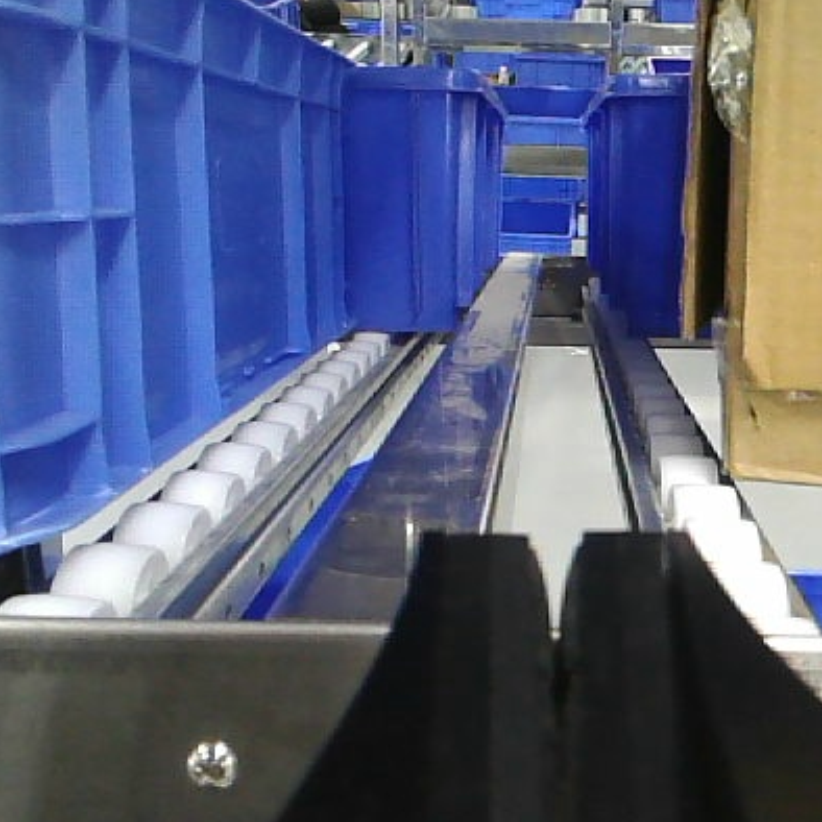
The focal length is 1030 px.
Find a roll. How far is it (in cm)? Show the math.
Location: (117, 574)
Endpoints: (64, 558), (153, 588)
Apparent size = sqrt((153 - 64)**2 + (588 - 558)**2) = 94 px
Physical size ~ 2.4 cm
Depth = focal length * physical size / apparent size = 1030 * 2.4 / 94 = 26.3 cm
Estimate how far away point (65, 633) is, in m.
0.172
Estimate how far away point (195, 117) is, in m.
0.352
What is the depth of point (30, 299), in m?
0.263
